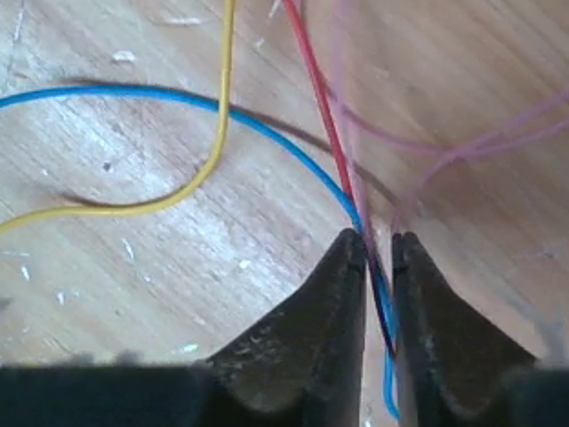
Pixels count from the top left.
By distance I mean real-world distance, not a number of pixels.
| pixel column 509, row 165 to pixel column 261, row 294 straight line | 6.8 centimeters |
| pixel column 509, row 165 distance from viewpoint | 14.8 centimeters |
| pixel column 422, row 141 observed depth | 15.1 centimeters |
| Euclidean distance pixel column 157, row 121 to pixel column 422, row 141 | 6.1 centimeters |
